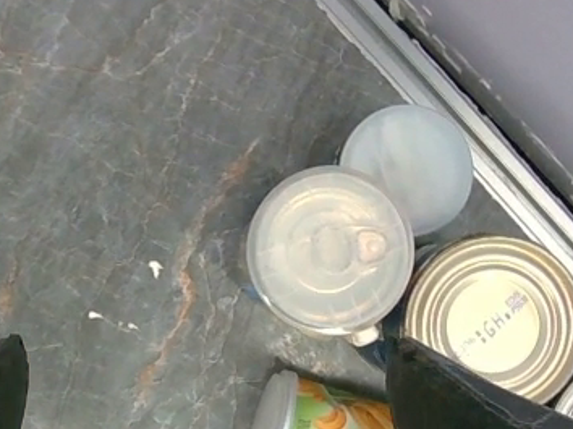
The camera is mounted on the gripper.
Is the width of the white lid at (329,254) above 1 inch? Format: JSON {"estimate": true}
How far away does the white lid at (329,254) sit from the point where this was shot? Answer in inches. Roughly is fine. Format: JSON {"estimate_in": 10}
